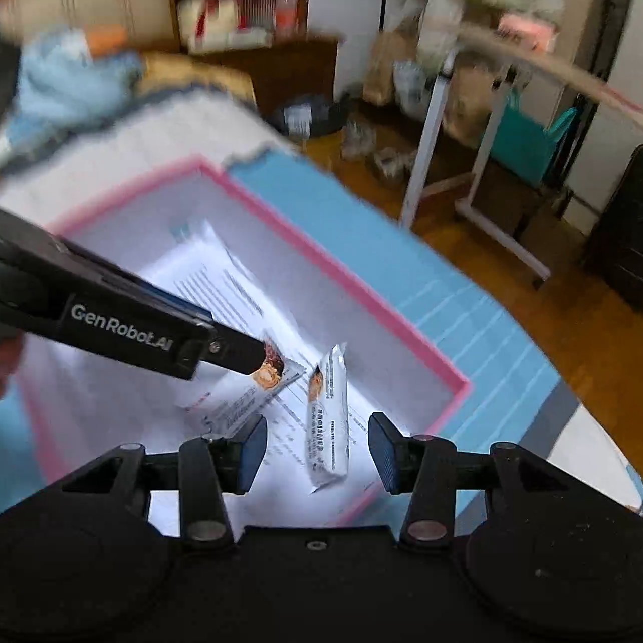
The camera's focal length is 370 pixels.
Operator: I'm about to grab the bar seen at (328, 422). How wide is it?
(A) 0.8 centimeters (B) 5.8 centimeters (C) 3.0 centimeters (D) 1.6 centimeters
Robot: C
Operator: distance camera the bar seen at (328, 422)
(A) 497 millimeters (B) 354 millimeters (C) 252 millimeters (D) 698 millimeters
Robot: C
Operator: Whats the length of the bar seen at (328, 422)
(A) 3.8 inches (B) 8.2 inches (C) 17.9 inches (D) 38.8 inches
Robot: A
